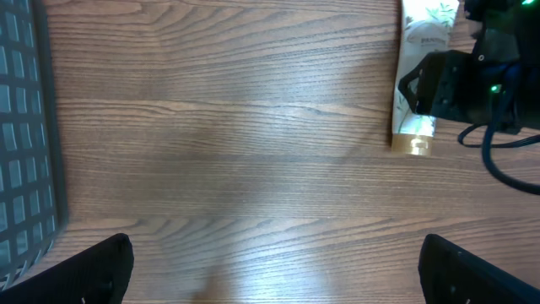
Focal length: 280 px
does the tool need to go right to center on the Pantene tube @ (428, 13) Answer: Yes.
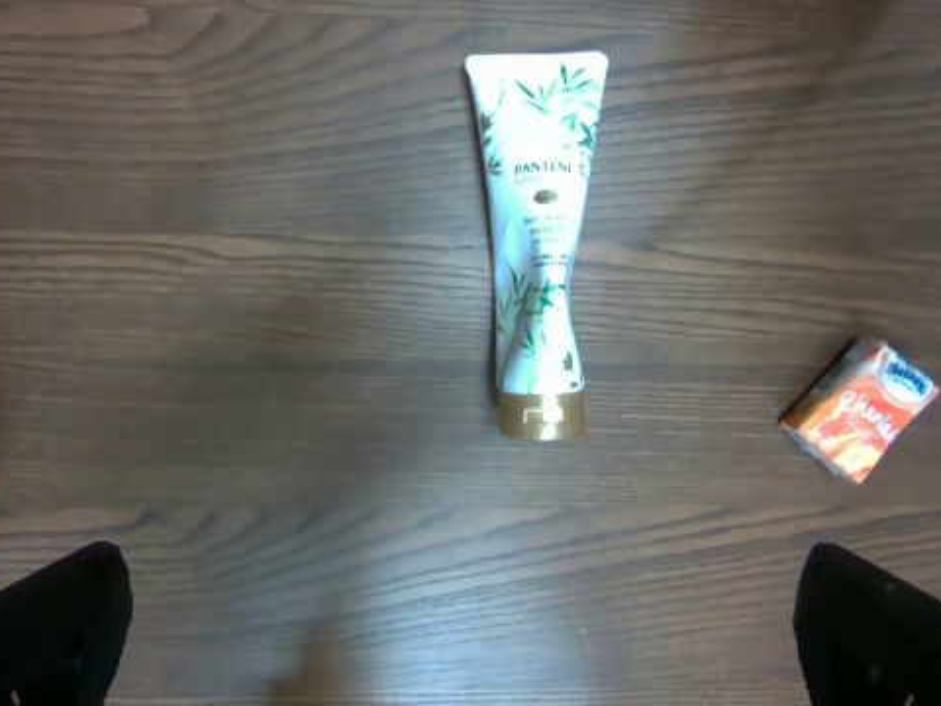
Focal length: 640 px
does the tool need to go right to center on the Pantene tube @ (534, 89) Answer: Yes.
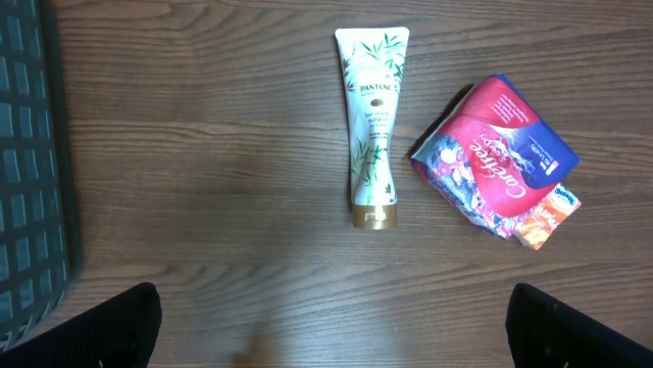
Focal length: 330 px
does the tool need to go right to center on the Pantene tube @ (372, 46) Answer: Yes.
